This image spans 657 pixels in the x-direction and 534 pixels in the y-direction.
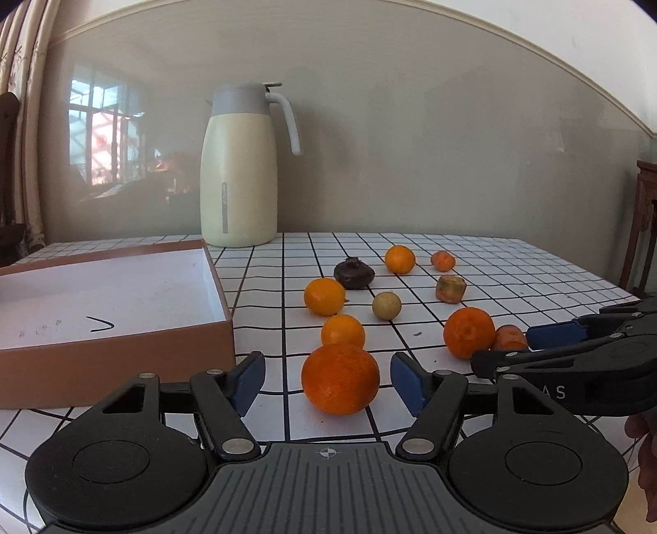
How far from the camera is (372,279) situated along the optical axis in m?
0.344

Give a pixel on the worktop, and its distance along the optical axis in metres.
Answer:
(513, 263), 0.470 metres

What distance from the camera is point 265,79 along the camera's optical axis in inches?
19.83

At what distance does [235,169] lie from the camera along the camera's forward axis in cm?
43.0

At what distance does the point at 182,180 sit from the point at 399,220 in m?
0.465

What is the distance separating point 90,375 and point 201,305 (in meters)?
0.147

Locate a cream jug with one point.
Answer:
(238,173)

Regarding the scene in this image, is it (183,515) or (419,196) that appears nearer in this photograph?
(183,515)

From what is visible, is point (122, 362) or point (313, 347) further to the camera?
point (313, 347)

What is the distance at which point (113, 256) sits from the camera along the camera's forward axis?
293mm

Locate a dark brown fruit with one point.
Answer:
[354,272]

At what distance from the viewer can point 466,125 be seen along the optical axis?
0.582m

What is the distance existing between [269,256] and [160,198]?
0.322m

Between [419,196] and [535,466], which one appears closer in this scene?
[535,466]

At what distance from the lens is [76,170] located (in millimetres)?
494

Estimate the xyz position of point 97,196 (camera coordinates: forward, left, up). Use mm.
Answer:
(526, 523, 198)

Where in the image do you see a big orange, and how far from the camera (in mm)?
(340,377), 150 mm

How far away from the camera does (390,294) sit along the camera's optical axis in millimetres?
268

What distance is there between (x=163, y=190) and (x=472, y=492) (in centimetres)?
67.3

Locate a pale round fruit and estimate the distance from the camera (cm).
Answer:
(386,305), 26.2 cm

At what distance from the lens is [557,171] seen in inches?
25.50

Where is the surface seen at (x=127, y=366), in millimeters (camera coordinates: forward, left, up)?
(144, 115, -47)

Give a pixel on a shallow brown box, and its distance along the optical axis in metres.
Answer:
(122, 353), 0.140 metres
